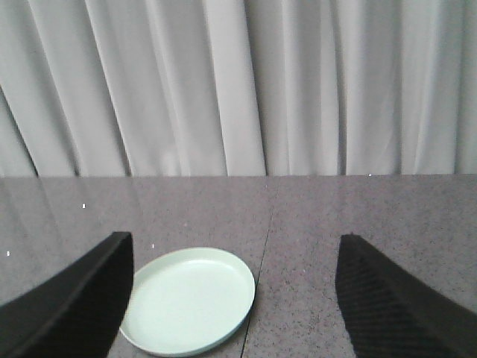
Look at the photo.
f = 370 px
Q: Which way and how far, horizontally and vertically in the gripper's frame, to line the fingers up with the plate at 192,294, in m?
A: Shift 0.059m left and 0.284m down.
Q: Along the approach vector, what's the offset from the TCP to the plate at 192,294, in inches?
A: Approx. 12.5in.
